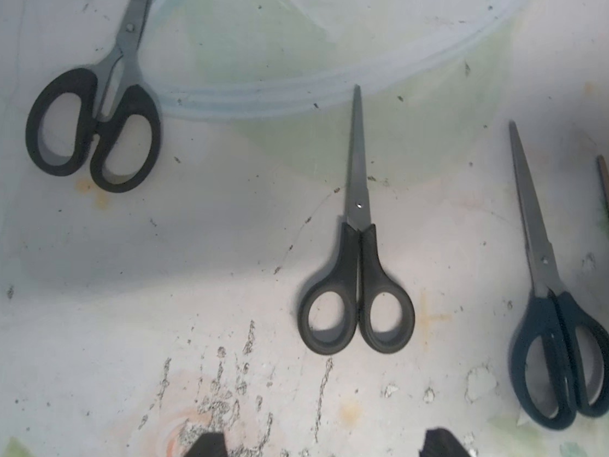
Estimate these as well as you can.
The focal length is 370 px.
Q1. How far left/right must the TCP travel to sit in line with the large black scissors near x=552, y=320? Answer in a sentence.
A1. Relative to the jaws, the side-to-side position of the large black scissors near x=552, y=320 is 13.7 centimeters right.

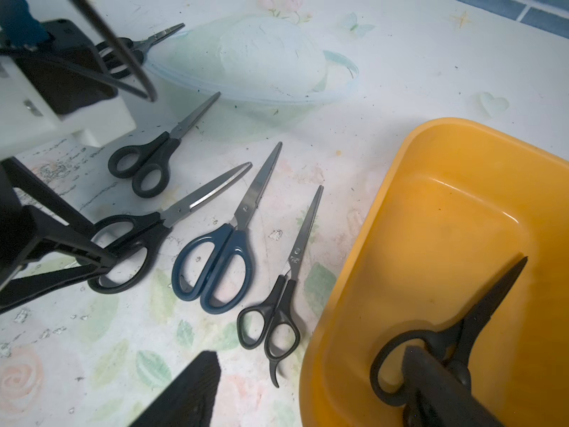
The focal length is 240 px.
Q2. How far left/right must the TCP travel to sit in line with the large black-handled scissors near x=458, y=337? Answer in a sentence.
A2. Relative to the jaws, the side-to-side position of the large black-handled scissors near x=458, y=337 is 12.4 centimeters right.

